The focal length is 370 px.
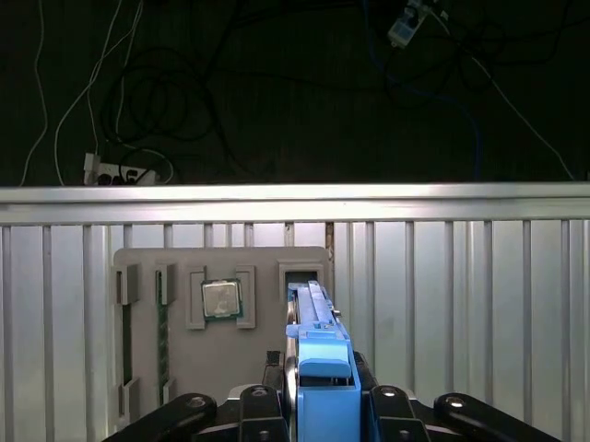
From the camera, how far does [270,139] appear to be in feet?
3.921

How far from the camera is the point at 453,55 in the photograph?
1204 mm

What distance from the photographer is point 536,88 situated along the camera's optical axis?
1216 millimetres

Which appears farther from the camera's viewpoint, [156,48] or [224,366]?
[156,48]

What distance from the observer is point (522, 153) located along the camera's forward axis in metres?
1.223

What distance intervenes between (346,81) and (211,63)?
44.6cm

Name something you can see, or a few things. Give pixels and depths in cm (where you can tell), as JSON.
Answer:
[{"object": "grey holder plate", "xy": [258, 367]}, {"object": "disk", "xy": [318, 354], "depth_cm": 12.4}]

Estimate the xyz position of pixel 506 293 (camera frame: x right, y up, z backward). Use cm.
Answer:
(21.4, -6.8, -36.5)

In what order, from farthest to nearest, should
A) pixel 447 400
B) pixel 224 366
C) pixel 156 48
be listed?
pixel 156 48
pixel 224 366
pixel 447 400

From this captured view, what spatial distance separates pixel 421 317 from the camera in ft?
1.192

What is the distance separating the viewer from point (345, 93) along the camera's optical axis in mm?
1200

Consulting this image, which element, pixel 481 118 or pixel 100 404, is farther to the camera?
pixel 481 118

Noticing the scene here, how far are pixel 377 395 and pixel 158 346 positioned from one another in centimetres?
28.4

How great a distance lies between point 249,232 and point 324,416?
0.849 feet

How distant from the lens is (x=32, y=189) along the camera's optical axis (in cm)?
35.5

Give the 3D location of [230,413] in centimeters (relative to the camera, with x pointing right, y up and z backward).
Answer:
(-1.8, -5.3, -10.3)

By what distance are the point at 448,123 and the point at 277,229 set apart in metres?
1.063

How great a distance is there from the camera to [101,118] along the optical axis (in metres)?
1.186
